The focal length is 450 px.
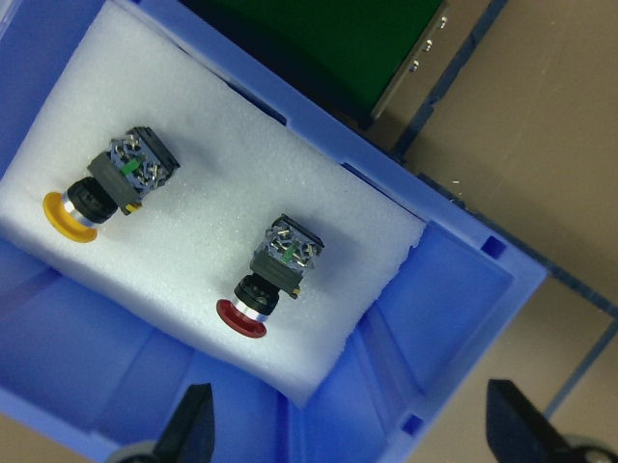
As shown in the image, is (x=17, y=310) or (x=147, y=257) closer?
(x=17, y=310)

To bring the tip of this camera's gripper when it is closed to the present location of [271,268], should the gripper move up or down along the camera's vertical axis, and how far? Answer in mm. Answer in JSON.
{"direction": "up", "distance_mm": 35}

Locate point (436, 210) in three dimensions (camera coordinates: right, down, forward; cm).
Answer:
(5.8, -1.0, 20.6)

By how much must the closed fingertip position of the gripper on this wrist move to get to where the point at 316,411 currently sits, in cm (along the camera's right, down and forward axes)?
(-0.9, 6.9, 15.8)

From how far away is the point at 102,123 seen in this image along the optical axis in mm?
292

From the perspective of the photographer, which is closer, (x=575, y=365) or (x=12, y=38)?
(x=12, y=38)

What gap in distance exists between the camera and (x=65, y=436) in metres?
0.219

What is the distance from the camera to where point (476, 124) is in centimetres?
33.4

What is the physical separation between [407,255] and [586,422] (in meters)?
0.243

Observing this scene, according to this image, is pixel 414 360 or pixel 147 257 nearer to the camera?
pixel 414 360

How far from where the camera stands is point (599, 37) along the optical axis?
0.326 meters

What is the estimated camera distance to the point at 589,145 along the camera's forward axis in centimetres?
34.2

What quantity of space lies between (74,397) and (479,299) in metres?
0.217

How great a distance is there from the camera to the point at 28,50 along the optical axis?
0.856 feet

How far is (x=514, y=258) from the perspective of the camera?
210 mm

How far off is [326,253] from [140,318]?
0.466ft

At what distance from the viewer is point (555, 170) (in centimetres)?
34.5

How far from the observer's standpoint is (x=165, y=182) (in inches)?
11.80

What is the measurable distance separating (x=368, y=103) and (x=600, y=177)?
0.703 ft

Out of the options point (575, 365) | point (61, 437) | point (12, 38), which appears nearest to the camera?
point (61, 437)

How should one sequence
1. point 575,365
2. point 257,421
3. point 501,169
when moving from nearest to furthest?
point 257,421
point 501,169
point 575,365

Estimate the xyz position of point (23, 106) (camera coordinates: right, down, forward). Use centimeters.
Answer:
(-18.1, -8.0, 28.0)

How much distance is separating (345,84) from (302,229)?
3.84 inches

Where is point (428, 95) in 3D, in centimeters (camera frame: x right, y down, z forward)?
(8.5, -10.1, 32.8)

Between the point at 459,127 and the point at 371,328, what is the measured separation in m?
0.162

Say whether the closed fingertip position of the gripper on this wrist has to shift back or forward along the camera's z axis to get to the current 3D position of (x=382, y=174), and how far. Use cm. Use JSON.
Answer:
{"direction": "forward", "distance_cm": 4.0}

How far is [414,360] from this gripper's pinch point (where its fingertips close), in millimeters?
97
